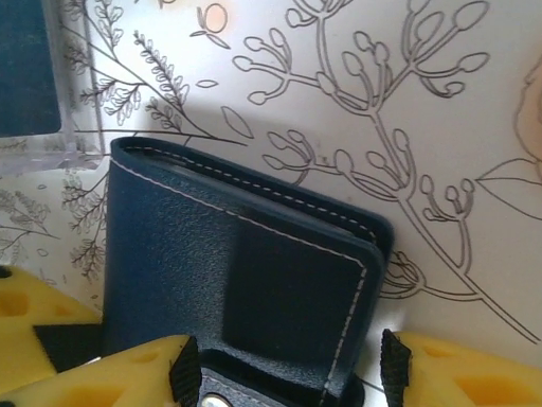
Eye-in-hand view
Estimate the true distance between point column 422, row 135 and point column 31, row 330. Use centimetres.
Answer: around 12.2 cm
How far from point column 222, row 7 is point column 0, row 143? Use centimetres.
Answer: around 7.4 cm
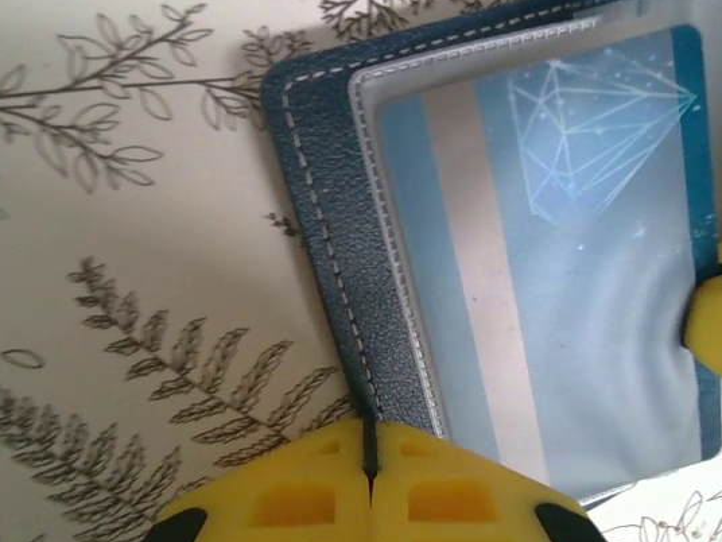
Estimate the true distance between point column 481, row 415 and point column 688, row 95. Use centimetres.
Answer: around 6.6 cm
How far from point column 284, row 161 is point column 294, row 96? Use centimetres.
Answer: around 1.0 cm
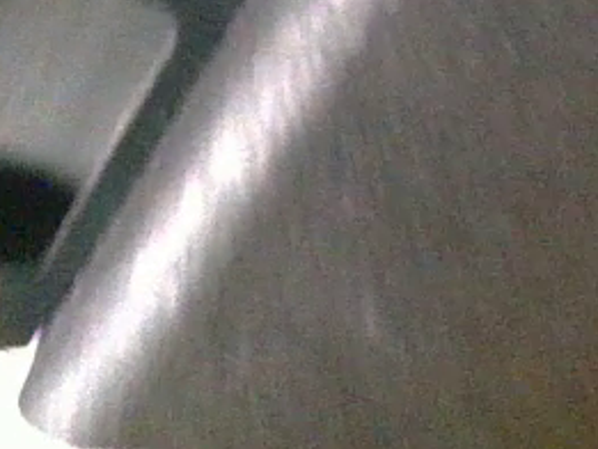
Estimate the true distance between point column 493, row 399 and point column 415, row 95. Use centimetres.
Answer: around 1.9 cm
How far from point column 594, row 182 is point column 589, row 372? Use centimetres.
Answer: around 1.2 cm
